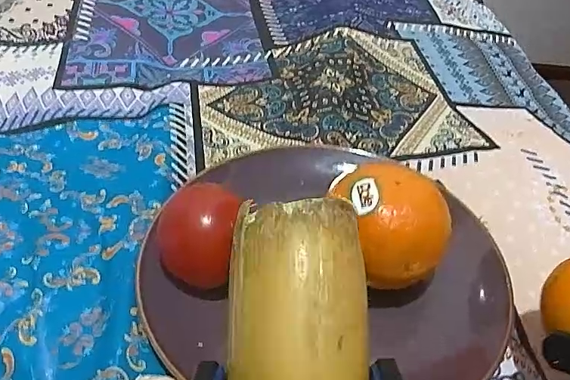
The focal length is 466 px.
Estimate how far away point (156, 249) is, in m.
0.235
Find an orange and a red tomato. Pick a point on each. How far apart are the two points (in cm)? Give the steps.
Orange: at (401, 222), depth ≈ 21.0 cm
Red tomato: at (197, 235), depth ≈ 21.1 cm
Gap across the image ≈ 9.4 cm
Depth gap = 21.1 - 21.0 = 0.1 cm
Total distance = √(gap across the image² + depth gap²) = √(9.4² + 0.1²) = 9.4 cm
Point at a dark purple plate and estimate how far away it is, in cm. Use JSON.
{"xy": [465, 320], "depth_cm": 22.8}
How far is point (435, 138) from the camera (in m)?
0.358
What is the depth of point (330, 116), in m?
0.345
